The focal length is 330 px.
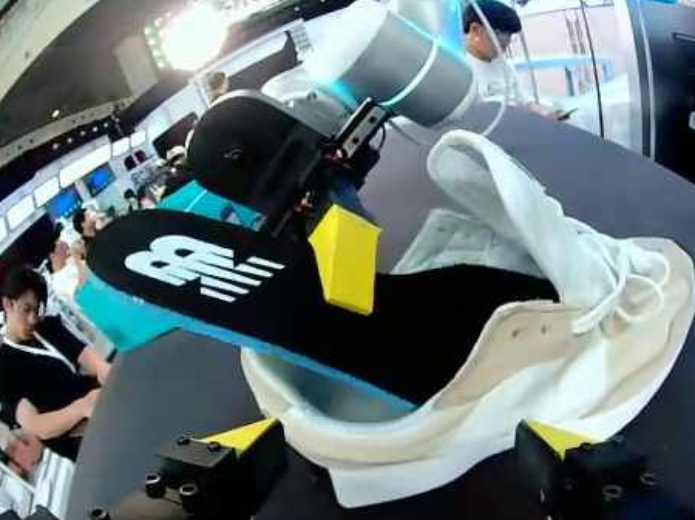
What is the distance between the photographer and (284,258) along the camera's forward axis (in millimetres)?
125

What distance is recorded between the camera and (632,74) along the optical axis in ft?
3.35

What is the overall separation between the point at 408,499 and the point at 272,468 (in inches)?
4.20

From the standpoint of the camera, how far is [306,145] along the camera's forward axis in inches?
7.22

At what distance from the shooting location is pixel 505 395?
0.352ft

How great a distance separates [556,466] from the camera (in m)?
0.06

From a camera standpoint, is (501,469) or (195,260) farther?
(501,469)

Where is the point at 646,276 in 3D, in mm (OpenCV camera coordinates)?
(141, 3, 108)

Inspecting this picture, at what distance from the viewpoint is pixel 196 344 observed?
385 millimetres

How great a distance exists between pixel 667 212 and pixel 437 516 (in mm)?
386

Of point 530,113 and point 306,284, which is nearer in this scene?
point 306,284

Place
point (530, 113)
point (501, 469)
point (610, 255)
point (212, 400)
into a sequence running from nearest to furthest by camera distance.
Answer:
point (610, 255)
point (501, 469)
point (212, 400)
point (530, 113)

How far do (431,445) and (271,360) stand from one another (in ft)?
0.25

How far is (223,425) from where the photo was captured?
10.15 inches

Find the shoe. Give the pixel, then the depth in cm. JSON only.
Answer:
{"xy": [559, 310], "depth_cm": 9.9}

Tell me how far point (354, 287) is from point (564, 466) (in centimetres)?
9.3

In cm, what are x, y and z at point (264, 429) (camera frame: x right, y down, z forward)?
(-2.9, 5.4, 9.4)

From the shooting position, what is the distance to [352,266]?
0.415ft
